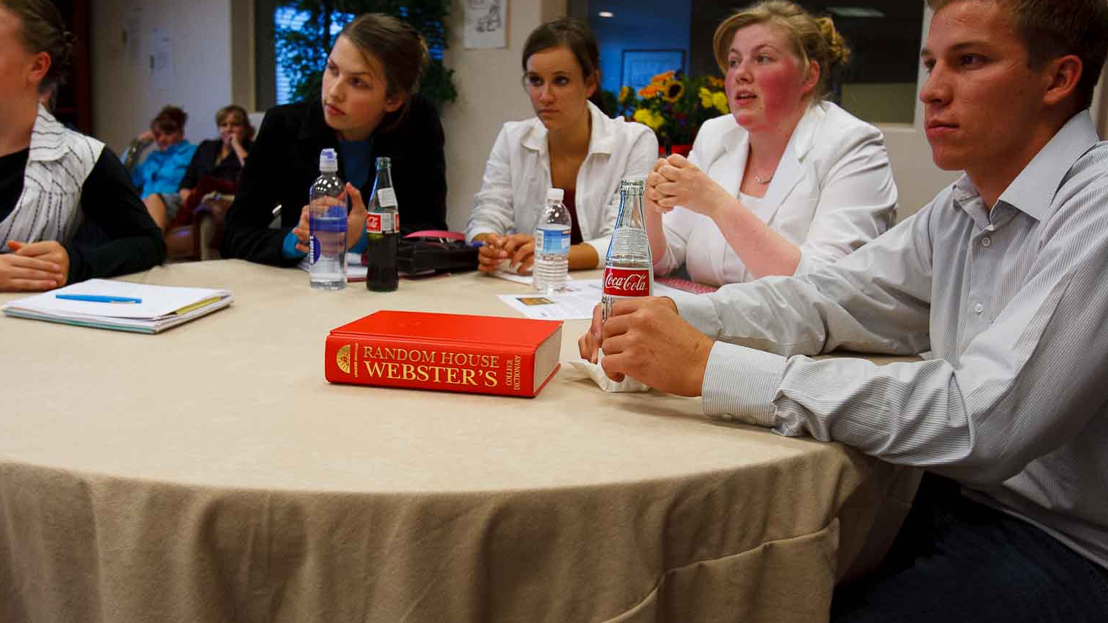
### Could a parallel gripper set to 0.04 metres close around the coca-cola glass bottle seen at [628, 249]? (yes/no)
No.

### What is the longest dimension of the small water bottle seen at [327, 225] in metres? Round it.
About 0.2 metres.

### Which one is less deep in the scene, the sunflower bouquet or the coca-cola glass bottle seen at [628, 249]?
The coca-cola glass bottle.

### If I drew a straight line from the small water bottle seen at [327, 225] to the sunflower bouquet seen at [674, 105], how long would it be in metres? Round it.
About 1.5 metres.

